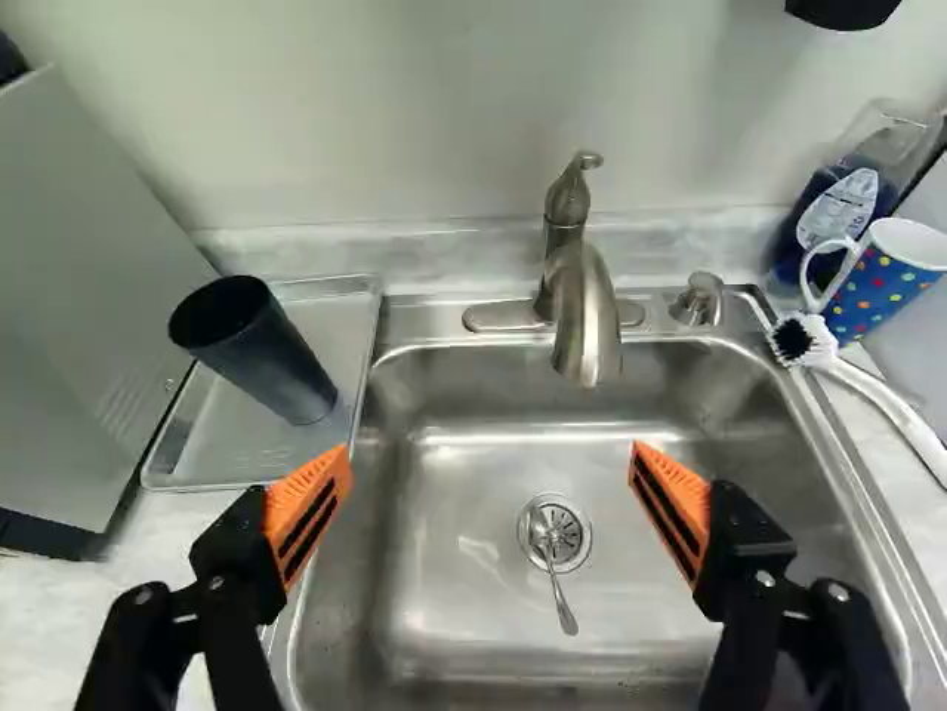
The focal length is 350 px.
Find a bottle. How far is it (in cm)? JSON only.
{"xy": [839, 208], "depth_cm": 40.3}
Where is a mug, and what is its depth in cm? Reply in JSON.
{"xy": [887, 283], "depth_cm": 36.9}
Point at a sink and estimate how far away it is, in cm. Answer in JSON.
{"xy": [446, 594], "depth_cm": 50.1}
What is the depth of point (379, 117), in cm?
40.3
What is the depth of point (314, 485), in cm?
14.6
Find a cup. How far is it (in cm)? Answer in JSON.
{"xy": [268, 363], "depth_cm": 33.2}
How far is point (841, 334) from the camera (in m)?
0.438
